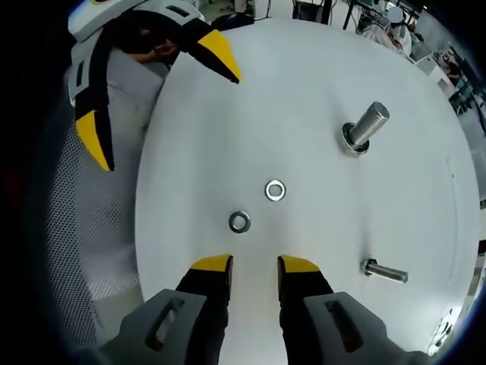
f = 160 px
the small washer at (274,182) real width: 0.019 m
